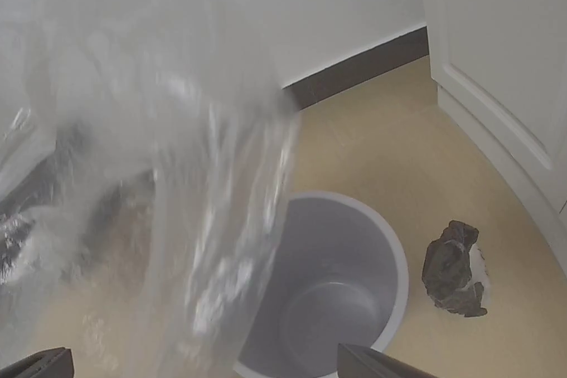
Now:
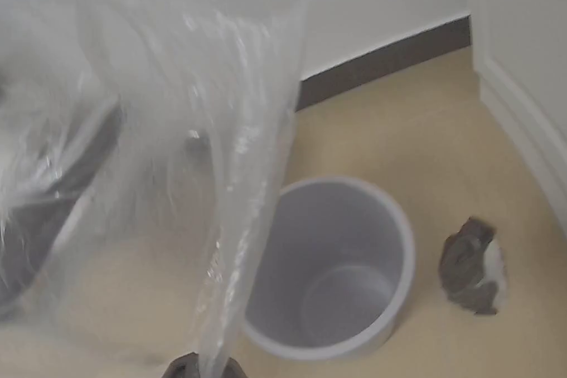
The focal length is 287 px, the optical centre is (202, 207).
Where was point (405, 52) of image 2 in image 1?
[362, 65]
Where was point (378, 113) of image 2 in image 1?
[340, 126]
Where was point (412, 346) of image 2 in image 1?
[402, 358]
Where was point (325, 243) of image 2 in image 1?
[302, 262]
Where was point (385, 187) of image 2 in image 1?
[355, 199]
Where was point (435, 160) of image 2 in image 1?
[401, 168]
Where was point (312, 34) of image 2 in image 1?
[271, 51]
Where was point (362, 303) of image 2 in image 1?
[345, 319]
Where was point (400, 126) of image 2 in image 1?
[363, 137]
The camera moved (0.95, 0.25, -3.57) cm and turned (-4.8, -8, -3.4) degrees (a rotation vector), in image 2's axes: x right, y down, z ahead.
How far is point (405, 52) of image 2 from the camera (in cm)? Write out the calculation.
Match in image 1: (362, 65)
Lens distortion: too large to triangulate
Depth by eye ≈ 61.6 cm
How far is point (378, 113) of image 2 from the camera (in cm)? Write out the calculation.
Match in image 1: (340, 126)
Lens distortion: too large to triangulate
Depth by eye ≈ 64.7 cm
